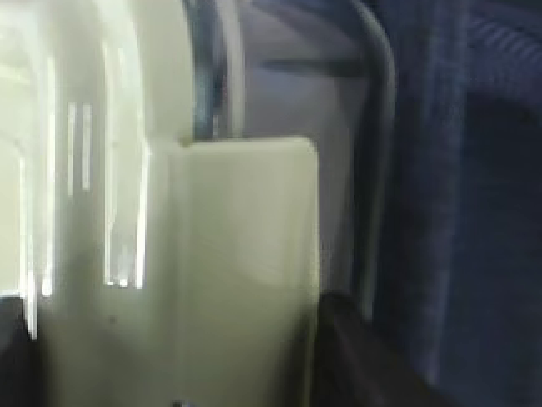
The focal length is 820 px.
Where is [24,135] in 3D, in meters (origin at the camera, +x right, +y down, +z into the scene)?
(-0.037, -0.010, 0.120)

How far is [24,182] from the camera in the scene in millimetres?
120

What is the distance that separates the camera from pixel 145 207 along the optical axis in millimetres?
95

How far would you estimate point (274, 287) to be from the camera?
103 millimetres

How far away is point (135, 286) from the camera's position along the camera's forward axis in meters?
0.098

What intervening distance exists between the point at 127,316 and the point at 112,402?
1.3cm

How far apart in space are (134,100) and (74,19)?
0.054 feet

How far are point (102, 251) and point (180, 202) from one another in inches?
0.53

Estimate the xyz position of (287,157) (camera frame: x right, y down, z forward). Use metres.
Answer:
(0.002, -0.006, 0.101)

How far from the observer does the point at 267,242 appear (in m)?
0.102

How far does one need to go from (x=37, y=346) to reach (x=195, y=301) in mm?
24

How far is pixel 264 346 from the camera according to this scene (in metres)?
0.104

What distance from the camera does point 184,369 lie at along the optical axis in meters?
0.098

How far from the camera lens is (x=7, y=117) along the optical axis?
126 mm

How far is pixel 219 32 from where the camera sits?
0.101 meters

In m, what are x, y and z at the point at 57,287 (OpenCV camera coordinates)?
(-0.028, 0.011, 0.107)

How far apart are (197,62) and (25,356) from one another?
0.043 metres
